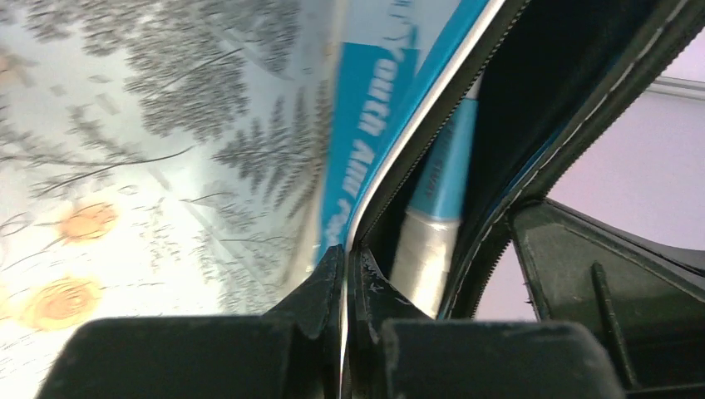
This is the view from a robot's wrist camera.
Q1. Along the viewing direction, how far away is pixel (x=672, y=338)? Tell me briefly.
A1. The estimated depth of pixel (x=672, y=338) from the camera is 13.4 centimetres.

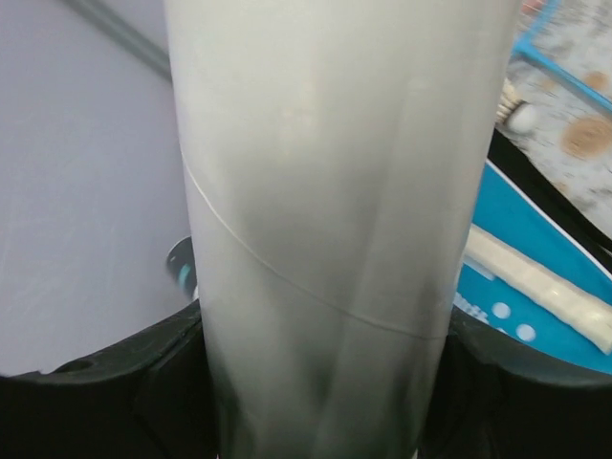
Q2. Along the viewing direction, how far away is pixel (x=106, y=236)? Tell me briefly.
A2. The estimated depth of pixel (x=106, y=236) from the camera is 48.5 centimetres.

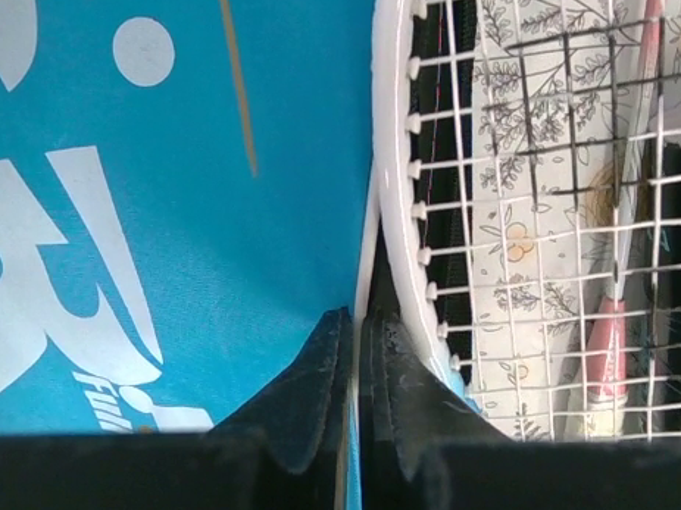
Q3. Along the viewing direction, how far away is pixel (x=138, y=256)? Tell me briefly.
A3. The estimated depth of pixel (x=138, y=256) from the camera is 20.0 centimetres.

